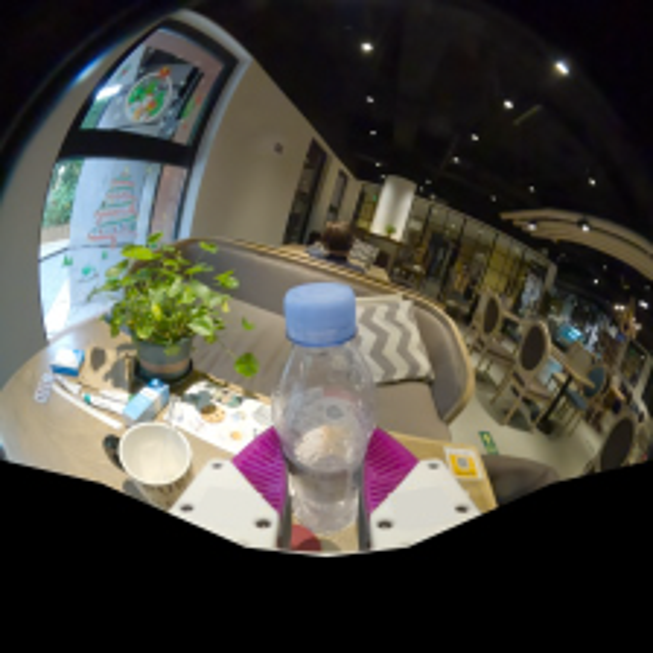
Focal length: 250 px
Q: i need the depth for the spot at x=185, y=397
A: Maybe 0.44 m.
Q: i need the depth for the spot at x=115, y=281
A: Maybe 0.33 m.
Q: i need the depth for the spot at x=482, y=225
A: Maybe 5.00 m.
Q: i need the depth for the spot at x=342, y=176
A: Maybe 5.02 m.
Q: i need the depth for the spot at x=179, y=138
A: Maybe 1.10 m.
Q: i need the depth for the spot at x=386, y=120
A: Maybe 2.80 m.
Q: distance from camera to the spot at x=400, y=161?
A: Somewhere near 4.19 m.
